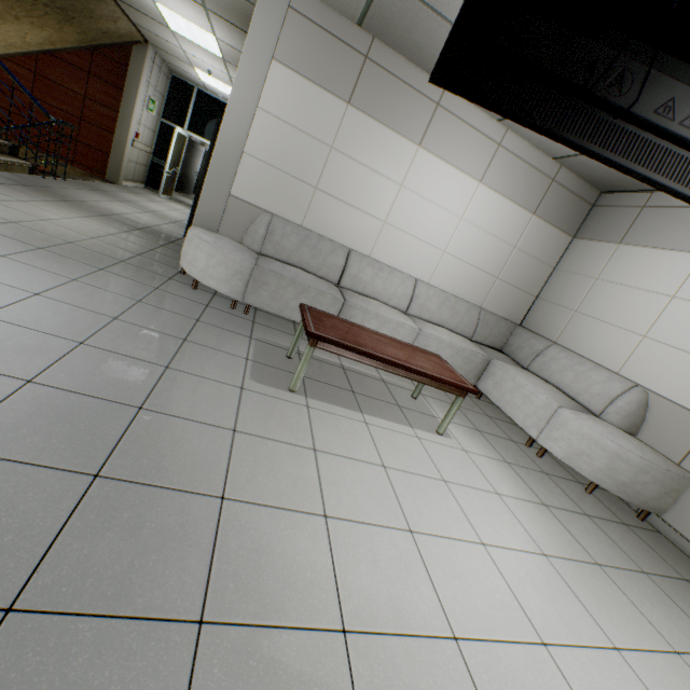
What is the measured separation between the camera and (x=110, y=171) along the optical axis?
28.8 feet

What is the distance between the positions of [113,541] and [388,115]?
476 cm

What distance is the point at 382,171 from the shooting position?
4406 millimetres

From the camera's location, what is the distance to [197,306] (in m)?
3.51

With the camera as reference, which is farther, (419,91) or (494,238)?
(494,238)

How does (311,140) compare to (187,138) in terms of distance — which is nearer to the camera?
(311,140)

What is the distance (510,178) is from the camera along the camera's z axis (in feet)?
15.5

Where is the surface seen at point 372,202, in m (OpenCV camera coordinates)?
(0.36, -1.87, 4.52)

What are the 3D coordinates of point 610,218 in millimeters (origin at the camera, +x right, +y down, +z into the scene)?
(3698, -1763, 4801)

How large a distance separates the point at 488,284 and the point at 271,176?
3471 mm

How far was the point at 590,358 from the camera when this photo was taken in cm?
442

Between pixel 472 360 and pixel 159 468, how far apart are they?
4.06 meters

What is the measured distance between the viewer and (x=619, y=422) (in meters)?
3.66

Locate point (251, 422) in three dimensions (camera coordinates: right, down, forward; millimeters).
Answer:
(-576, 476, 2131)

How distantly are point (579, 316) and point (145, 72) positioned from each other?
35.1 feet

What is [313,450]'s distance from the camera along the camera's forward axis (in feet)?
7.00

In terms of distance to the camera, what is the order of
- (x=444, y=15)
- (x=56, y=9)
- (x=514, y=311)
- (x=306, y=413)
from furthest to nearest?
1. (x=56, y=9)
2. (x=514, y=311)
3. (x=444, y=15)
4. (x=306, y=413)

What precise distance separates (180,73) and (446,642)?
508 inches

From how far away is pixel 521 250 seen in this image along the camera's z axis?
17.0 feet

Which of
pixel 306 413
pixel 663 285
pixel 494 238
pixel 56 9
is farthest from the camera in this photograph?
pixel 56 9

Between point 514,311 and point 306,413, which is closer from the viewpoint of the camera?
point 306,413

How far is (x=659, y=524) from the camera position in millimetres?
3275

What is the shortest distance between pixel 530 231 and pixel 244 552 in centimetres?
548
